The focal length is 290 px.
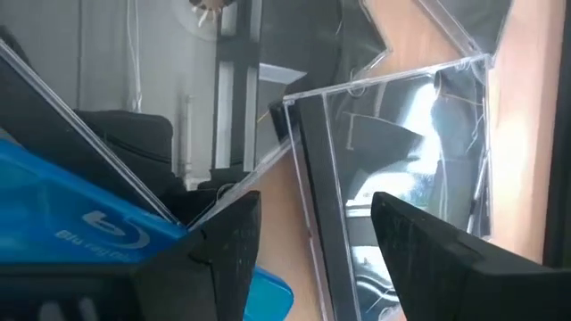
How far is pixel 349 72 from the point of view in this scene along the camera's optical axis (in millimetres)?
145

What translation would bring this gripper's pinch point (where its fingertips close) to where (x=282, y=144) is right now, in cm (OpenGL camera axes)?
(-1.2, 2.5, -1.7)

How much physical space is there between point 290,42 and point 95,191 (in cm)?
9.5

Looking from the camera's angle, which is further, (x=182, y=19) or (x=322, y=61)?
(x=322, y=61)

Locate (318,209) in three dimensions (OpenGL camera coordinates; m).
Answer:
(0.015, -0.023, -0.136)

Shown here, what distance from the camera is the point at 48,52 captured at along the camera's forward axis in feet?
0.28

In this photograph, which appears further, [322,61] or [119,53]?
[322,61]

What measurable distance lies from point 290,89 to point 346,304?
112 mm

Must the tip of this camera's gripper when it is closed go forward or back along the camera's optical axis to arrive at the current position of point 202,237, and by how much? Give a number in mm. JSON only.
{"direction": "back", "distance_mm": 40}

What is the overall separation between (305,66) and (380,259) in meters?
0.11

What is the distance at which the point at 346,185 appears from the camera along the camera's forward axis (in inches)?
5.76

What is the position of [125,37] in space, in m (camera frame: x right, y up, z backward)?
(-0.054, 0.041, -0.095)

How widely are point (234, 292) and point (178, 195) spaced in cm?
4.2

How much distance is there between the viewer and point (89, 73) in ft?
0.30

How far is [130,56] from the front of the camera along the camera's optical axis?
0.10 m

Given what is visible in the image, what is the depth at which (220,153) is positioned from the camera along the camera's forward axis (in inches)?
4.43

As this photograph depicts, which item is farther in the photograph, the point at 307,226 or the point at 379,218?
the point at 307,226

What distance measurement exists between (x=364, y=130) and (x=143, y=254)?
0.12m

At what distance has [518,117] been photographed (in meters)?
0.25

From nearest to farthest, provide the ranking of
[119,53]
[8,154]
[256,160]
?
[8,154] → [119,53] → [256,160]

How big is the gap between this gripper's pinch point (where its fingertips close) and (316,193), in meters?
0.03

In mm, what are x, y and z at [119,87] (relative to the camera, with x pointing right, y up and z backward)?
(-55, 24, -95)

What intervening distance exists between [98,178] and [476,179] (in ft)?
0.78

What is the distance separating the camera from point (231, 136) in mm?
115

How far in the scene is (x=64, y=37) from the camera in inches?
3.42

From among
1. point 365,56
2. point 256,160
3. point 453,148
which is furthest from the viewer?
point 453,148

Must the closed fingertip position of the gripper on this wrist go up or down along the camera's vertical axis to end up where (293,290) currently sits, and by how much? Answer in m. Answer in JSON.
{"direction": "down", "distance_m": 0.041}
